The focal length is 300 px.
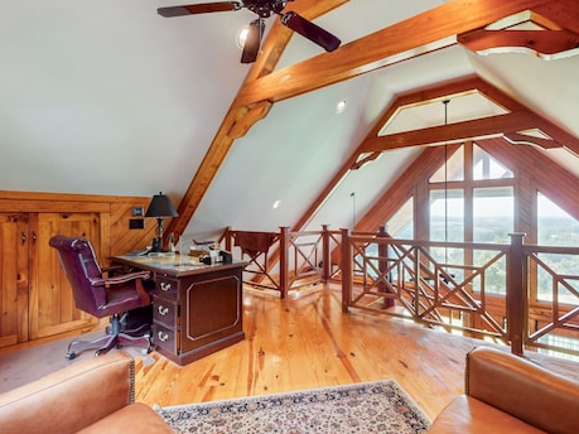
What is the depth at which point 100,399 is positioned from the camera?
134cm

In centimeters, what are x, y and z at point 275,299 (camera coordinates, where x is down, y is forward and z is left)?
(125, 464, 19)

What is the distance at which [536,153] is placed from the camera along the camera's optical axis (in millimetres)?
5430

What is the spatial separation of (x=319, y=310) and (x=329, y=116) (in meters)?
2.63

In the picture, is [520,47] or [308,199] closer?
[520,47]

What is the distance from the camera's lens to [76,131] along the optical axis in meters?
2.71

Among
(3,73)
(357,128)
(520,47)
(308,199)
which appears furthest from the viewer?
(308,199)

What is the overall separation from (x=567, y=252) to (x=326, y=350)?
7.46 feet

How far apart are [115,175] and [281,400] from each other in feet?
9.05

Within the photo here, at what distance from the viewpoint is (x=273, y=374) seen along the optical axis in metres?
2.47

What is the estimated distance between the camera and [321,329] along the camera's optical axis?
3389mm

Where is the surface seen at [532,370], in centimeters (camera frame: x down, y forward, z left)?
(65, 124, -104)

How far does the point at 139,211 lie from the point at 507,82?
4.54 m

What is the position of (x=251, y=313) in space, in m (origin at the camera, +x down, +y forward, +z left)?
(1.25, 4.00, 0.47)

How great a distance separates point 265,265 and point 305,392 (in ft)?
9.63

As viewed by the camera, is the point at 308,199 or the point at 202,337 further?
the point at 308,199

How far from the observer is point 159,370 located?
2582 mm

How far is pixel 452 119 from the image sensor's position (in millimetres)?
5825

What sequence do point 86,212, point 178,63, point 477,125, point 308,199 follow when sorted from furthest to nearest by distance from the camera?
1. point 308,199
2. point 477,125
3. point 86,212
4. point 178,63

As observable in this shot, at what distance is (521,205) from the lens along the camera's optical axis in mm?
5598

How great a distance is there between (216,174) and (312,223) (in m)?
3.46

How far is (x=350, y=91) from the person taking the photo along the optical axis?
3901 millimetres

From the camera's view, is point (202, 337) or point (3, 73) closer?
point (3, 73)
